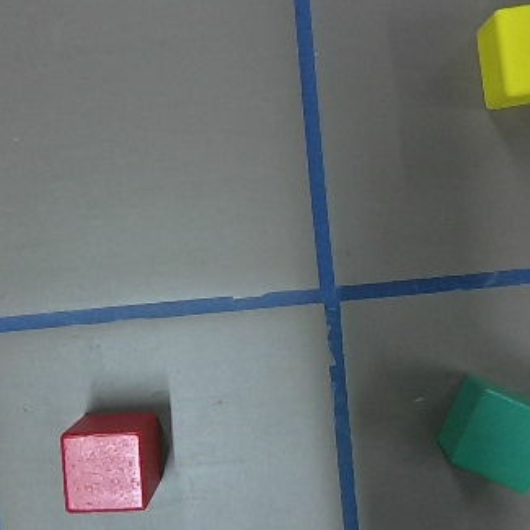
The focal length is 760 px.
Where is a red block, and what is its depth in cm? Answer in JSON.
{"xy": [113, 452], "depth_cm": 45.2}
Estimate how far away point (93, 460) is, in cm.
45.2
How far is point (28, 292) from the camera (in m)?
0.495
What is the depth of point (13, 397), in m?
0.502
